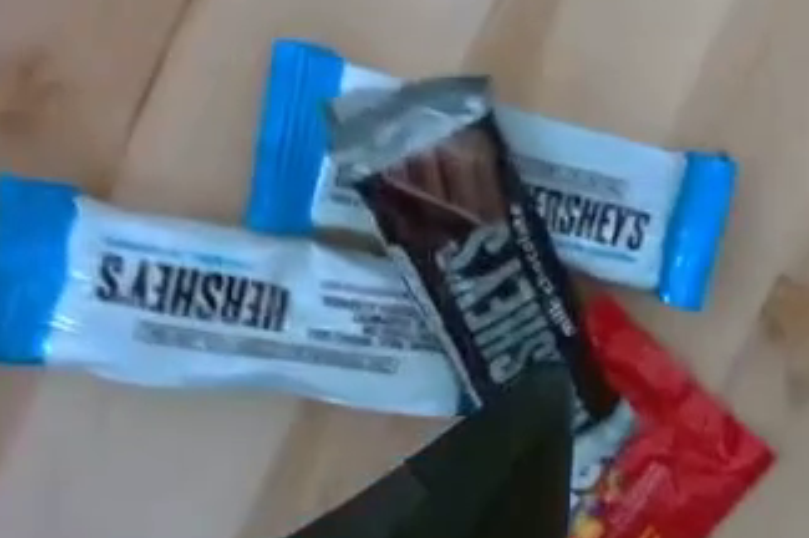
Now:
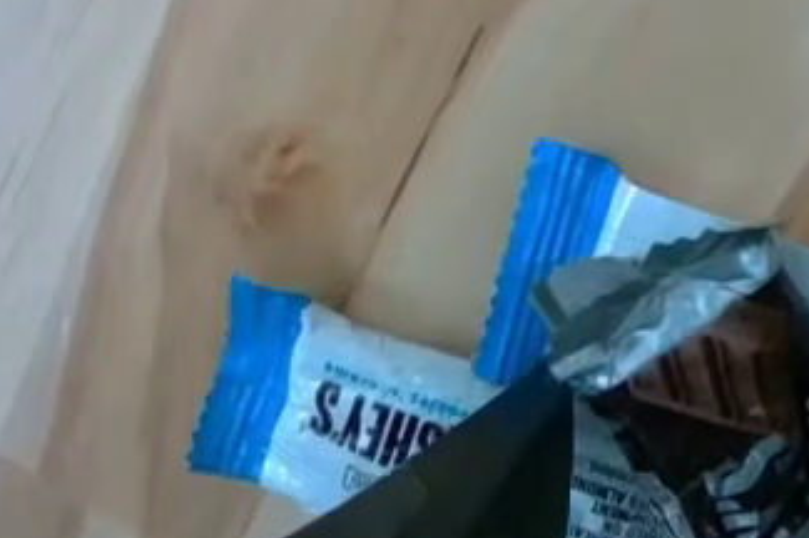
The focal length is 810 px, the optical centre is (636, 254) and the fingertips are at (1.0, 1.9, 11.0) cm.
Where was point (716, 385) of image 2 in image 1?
[445, 183]
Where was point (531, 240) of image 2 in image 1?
[280, 116]
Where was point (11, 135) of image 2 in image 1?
out of view
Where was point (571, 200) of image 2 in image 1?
[309, 82]
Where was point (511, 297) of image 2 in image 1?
[269, 162]
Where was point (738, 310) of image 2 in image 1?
[460, 132]
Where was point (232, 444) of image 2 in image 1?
[11, 330]
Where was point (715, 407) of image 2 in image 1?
[444, 197]
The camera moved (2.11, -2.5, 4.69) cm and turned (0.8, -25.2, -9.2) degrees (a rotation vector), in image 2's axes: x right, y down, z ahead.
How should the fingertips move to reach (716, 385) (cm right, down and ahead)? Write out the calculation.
In image 1: (445, 183)
Lens distortion: small
Corrected for the turn = (445, 183) rotated by (-0.8, 25.2, 9.2) degrees = (819, 194)
Shift in y = 194 − 385 = -191 px
Pixels from centre = 194 − 254 = -60 px
Depth = (focal length × move down − pixels from centre × move ahead) / shift = (810 × (-2.5) − (-60) × 4.69) / (-191) = (-2025 − (-281.4)) / (-191) = -1743.6 / (-191) = 9.1 cm
Right of the camera = (x − centre x) × depth / focal length = (716 − 636) × 9.1 / 810 = 0.9 cm
Down from the camera = (y − centre y) × depth / focal length = (385 − 254) × 9.1 / 810 = 1.5 cm
Offset = (right, down, depth) − fingertips = (0.9, 1.5, 9.1) − (1.0, 1.9, 11.0) = (-0.1, -0.4, -1.9) cm
Is that point where the fingertips would close? maybe
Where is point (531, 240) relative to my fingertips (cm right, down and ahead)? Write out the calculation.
In image 1: (280, 116)
Lens distortion: small
Corrected for the turn = (280, 116) rotated by (-0.8, 25.2, 9.2) degrees = (679, 115)
Shift in x = 679 − 531 = 148 px
Pixels from centre = 679 − 636 = 43 px
Depth = (focal length × move right − pixels from centre × move ahead) / shift = (810 × 2.11 − 43 × 4.69) / 148 = (1709.1 − 201.67) / 148 = 1507.43 / 148 = 10.2 cm
Right of the camera = (x − centre x) × depth / focal length = (531 − 636) × 10.2 / 810 = -1.3 cm
Down from the camera = (y − centre y) × depth / focal length = (240 − 254) × 10.2 / 810 = -0.2 cm
Offset = (right, down, depth) − fingertips = (-1.3, -0.2, 10.2) − (1.0, 1.9, 11.0) = (-2.3, -2.1, -0.8) cm
Is that point where the fingertips would close? no
